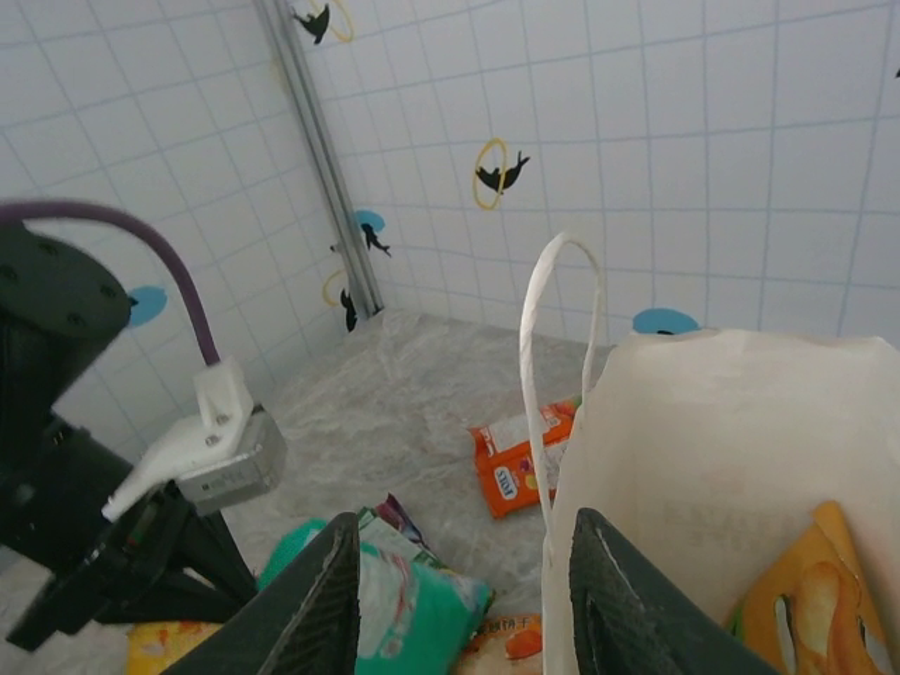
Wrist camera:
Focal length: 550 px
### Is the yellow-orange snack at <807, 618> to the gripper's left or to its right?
right

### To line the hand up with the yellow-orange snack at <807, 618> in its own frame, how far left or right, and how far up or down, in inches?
right 6.8 in, down 6.8 in

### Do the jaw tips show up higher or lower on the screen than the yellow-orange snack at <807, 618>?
higher

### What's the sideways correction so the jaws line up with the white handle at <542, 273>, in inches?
right 0.9 in

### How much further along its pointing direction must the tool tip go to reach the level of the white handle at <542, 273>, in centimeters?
8.7 cm

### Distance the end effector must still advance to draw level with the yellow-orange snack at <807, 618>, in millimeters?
116 mm

